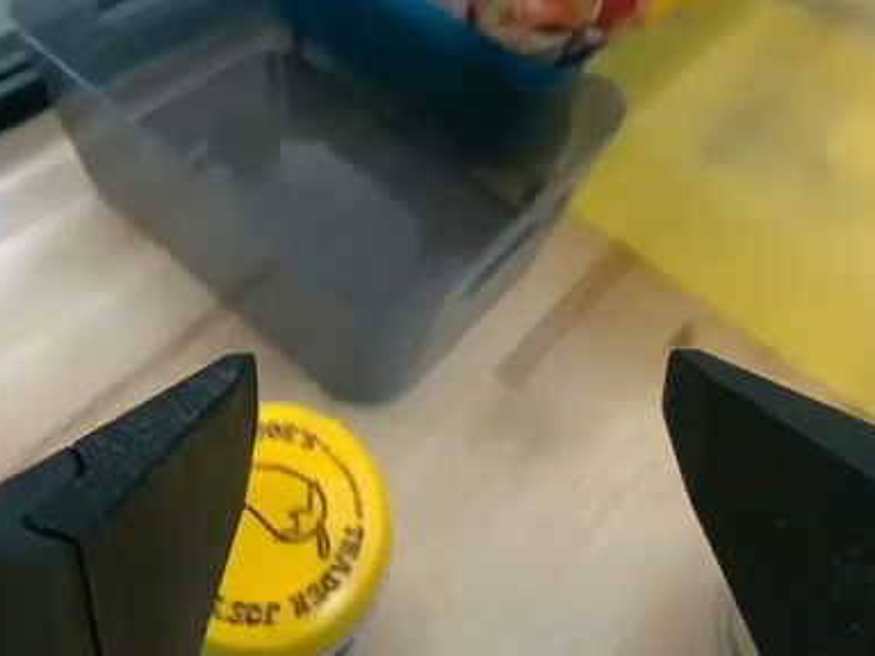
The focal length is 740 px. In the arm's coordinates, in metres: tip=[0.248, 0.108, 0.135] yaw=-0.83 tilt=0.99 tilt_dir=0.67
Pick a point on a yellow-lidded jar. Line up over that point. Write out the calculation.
Yellow-lidded jar: at (299, 534)
Going straight down, the gripper lands at: (381, 603)
Error right in the image ≈ -0.024 m
Error up in the image ≈ -0.011 m, after correcting for the viewing angle (in raw pixels, the point is above the landing spot)
Image right, in the arm's axes = (cos(yaw), sin(yaw)) = (cos(-0.83), sin(-0.83)) = (0.675, -0.738)
Image up, in the arm's axes = (-sin(yaw), cos(yaw)) = (0.738, 0.675)
Move = error right × image right + error up × image up = -0.024 × (0.675, -0.738) + (-0.011) × (0.738, 0.675) = (-0.024, 0.010) m
Goal = tip + move = (0.248, 0.108) + (-0.024, 0.010) = (0.224, 0.118) m
Distance to move = √((-0.024)² + 0.010²) = 0.026 m
Lined up before moving (within 0.02 m)? 0.026 ≥ 0.02, so no
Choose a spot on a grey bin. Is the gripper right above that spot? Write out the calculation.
Grey bin: at (322, 226)
Going straight down, the gripper lands at: (381, 603)
Error right in the image ≈ -0.026 m
Error up in the image ≈ 0.146 m
Image right, in the arm's axes = (cos(yaw), sin(yaw)) = (cos(-0.83), sin(-0.83)) = (0.675, -0.738)
Image up, in the arm's axes = (-sin(yaw), cos(yaw)) = (0.738, 0.675)
Move = error right × image right + error up × image up = -0.026 × (0.675, -0.738) + 0.146 × (0.738, 0.675) = (0.090, 0.118) m
Goal = tip + move = (0.248, 0.108) + (0.090, 0.118) = (0.338, 0.226) m
Distance to move = √(0.090² + 0.118²) = 0.148 m
Lined up (within 0.02 m)? 0.148 ≥ 0.02, so no
